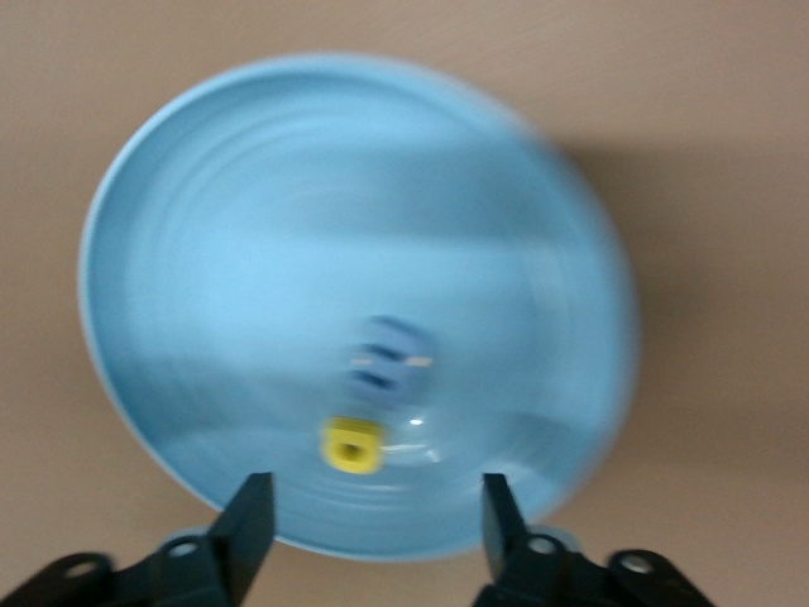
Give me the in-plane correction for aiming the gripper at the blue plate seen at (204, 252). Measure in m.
left: 0.068 m, up: 0.082 m
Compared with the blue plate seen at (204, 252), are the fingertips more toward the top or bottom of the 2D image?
bottom
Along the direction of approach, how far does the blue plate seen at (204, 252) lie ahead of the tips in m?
0.029 m
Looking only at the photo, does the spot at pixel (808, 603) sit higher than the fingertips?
no
